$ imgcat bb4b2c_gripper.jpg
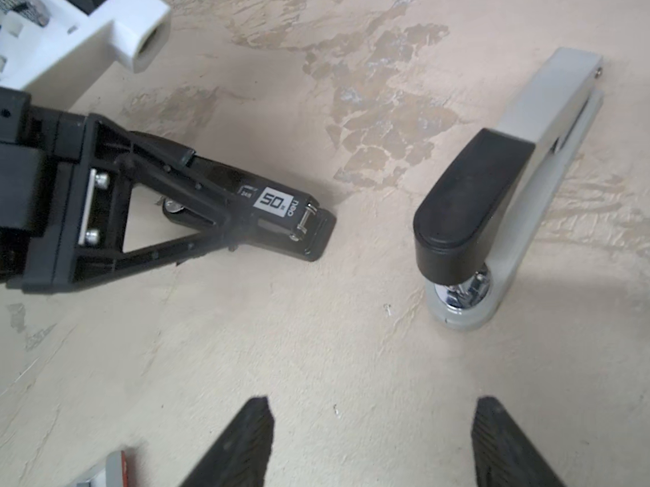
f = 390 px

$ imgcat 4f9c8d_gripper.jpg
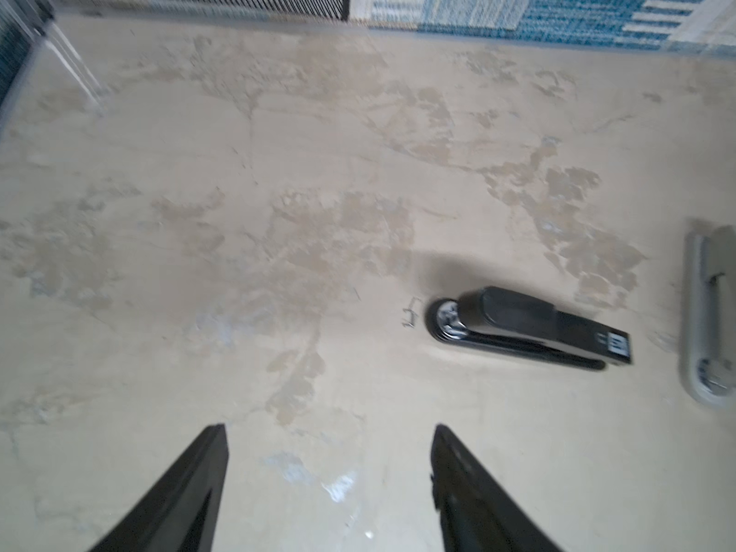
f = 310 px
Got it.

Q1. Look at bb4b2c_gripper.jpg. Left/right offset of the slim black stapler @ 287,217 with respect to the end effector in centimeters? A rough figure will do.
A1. Close to 5 cm to the left.

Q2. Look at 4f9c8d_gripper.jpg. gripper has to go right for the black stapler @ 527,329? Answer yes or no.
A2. yes

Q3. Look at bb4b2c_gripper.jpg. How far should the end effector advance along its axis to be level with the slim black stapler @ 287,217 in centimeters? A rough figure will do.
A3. About 13 cm along the axis.

